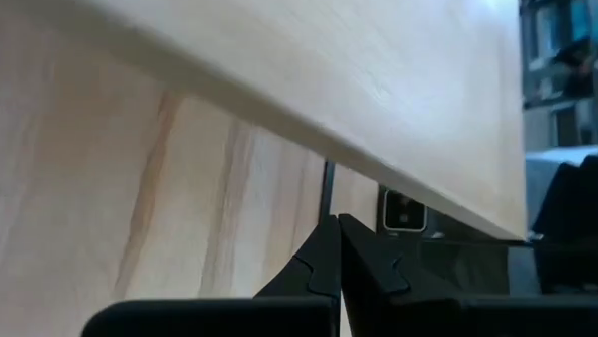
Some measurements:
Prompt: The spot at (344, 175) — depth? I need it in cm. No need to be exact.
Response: about 30 centimetres

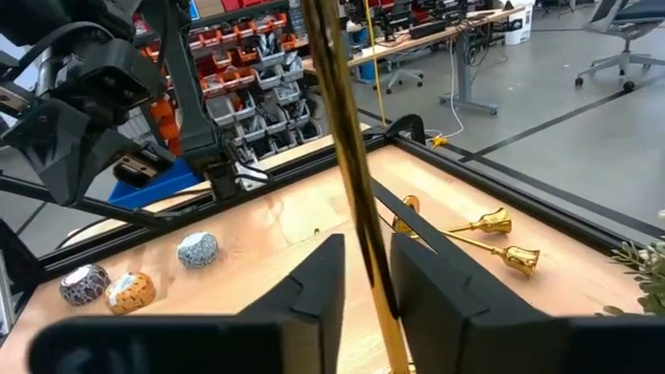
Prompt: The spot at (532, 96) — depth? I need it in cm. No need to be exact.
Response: about 296 centimetres

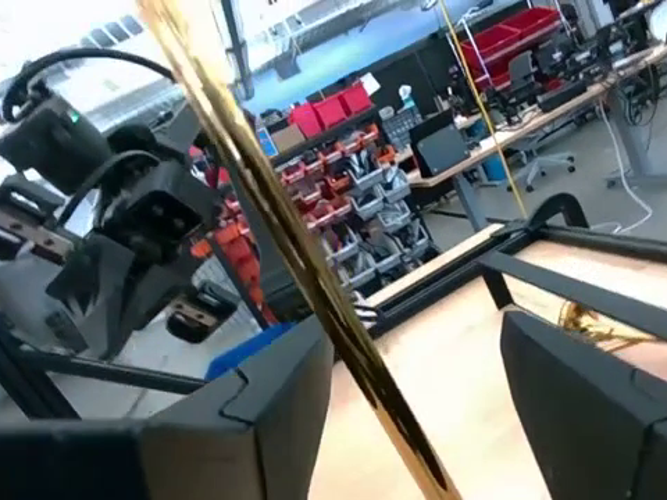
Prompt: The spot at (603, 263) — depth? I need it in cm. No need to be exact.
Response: about 52 centimetres

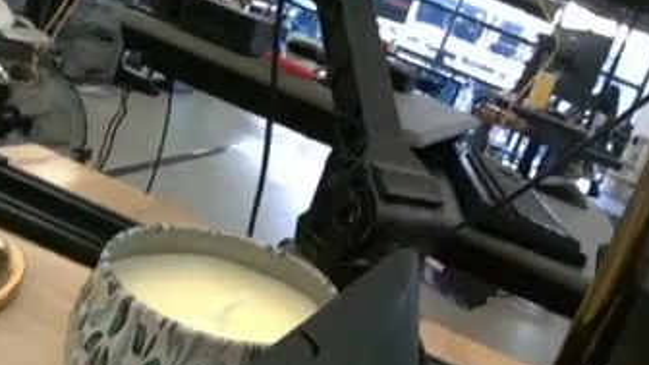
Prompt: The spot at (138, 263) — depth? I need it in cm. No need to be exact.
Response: about 17 centimetres

